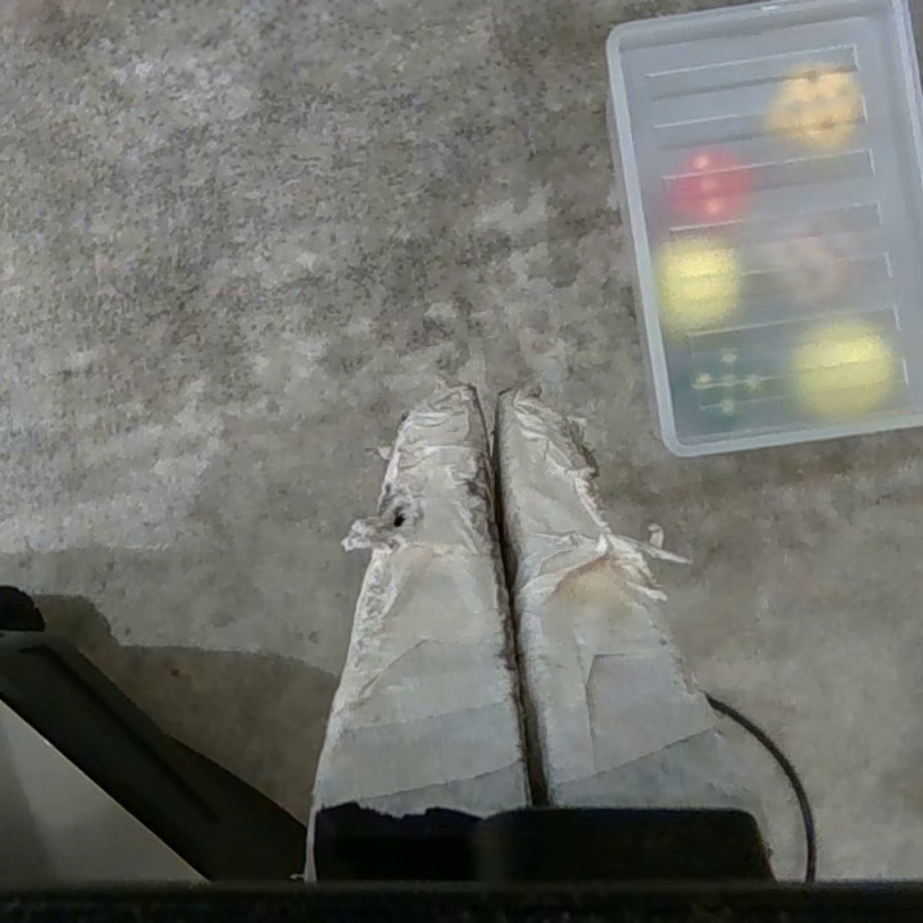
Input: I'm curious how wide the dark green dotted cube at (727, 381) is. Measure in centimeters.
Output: 4.6 cm
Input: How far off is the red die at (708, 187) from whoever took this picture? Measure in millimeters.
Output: 532 mm
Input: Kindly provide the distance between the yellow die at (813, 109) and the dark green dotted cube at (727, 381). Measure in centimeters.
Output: 18.3 cm
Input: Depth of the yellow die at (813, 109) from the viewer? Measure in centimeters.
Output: 52.7 cm
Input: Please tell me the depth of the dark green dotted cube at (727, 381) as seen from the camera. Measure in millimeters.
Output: 531 mm
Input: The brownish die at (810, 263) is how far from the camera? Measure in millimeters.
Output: 529 mm
